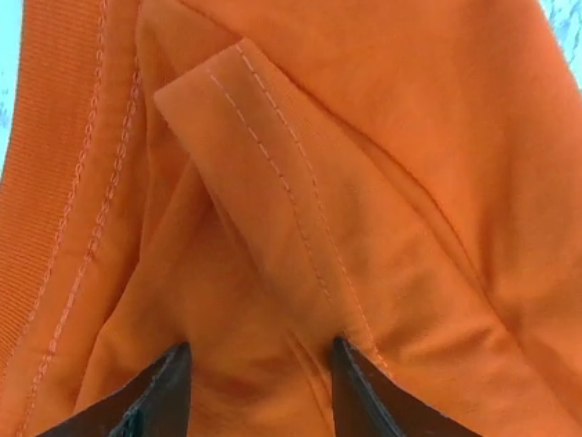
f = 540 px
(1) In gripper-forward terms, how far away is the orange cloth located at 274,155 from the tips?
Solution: about 2.2 centimetres
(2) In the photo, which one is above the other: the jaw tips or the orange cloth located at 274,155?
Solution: the orange cloth located at 274,155
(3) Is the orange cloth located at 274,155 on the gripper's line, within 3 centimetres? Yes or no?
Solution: no
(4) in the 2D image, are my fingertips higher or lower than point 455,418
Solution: higher
